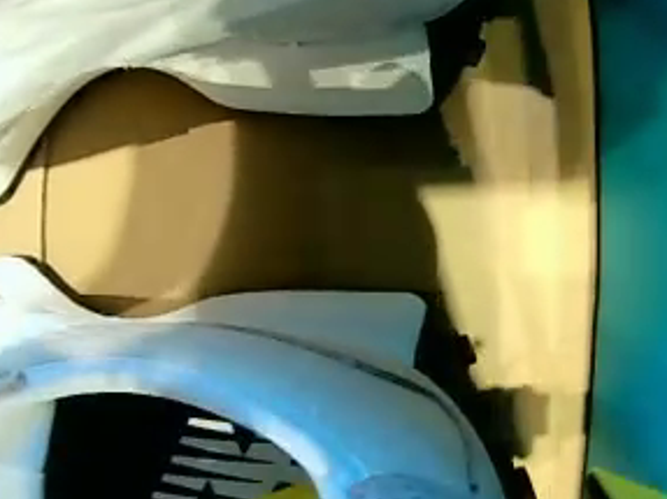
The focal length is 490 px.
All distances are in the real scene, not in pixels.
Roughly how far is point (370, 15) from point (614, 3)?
0.317 feet

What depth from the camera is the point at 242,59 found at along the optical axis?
13.1cm

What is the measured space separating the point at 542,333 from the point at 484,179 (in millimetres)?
57

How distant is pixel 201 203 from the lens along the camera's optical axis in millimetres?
167

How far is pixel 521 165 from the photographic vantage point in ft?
0.52

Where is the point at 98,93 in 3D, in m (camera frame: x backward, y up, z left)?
(-0.171, 0.060, 0.096)

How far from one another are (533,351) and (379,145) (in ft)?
0.29

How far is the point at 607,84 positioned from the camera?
0.483 ft

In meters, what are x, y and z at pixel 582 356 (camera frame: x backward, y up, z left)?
(-0.154, -0.038, -0.087)

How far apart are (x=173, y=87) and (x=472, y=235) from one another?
0.398 feet

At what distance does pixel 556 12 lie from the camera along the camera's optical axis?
15.7 cm

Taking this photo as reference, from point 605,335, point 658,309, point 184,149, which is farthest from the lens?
point 184,149

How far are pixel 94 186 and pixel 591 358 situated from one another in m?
0.19

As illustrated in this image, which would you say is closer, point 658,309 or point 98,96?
point 658,309

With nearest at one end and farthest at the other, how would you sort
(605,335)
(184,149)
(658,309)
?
(658,309)
(605,335)
(184,149)

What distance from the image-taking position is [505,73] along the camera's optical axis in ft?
0.52

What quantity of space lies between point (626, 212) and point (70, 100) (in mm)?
209

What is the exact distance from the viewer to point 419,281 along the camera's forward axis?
16.0 cm

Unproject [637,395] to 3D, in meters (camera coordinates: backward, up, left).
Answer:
(-0.122, -0.044, -0.090)

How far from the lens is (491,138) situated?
6.26 inches

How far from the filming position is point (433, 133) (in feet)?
0.53

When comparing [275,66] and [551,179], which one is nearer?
[275,66]
